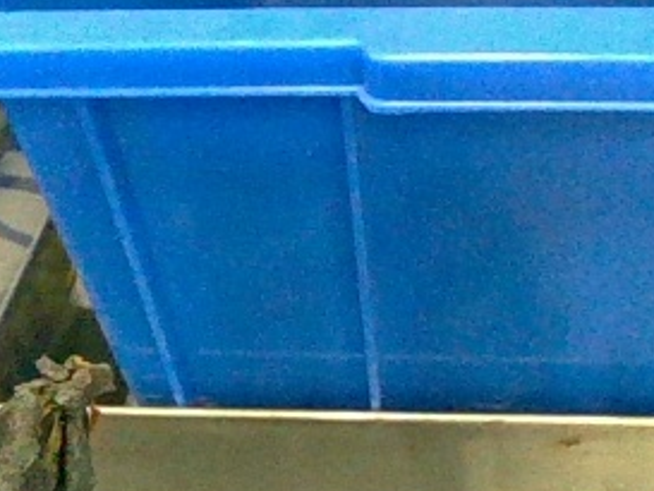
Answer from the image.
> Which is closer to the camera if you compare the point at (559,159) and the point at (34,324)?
point at (559,159)
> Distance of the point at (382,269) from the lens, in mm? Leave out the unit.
276
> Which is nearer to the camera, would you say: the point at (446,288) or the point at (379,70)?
point at (379,70)
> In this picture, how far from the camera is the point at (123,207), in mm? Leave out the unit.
265
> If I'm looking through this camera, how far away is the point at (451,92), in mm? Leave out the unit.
211
